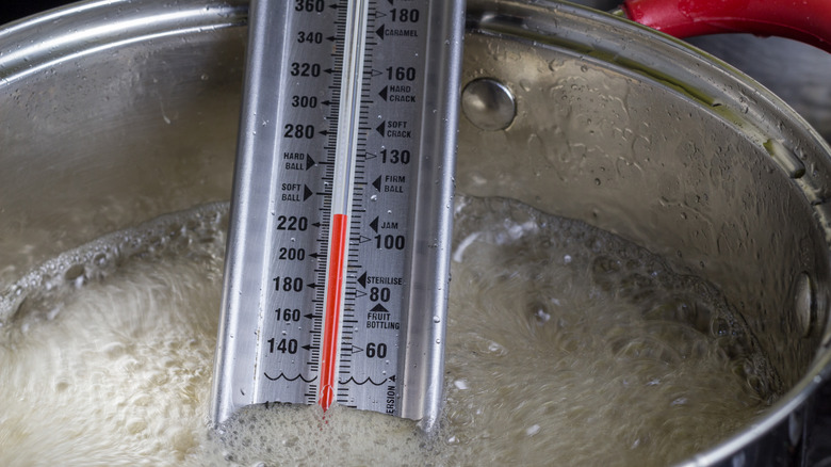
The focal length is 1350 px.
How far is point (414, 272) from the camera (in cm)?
32.5
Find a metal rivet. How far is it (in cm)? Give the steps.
Position in the image: (804, 304)
Edges: (802, 272), (805, 336)
Apparent size = √((805 − 802)² + (336 − 272)²) = 64 px
True size ≈ 1.5 cm
Distance = focal length × true size / apparent size = 1350 × 1.5 / 64 = 31.6 cm
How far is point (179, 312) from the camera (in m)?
0.362
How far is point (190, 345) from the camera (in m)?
0.352
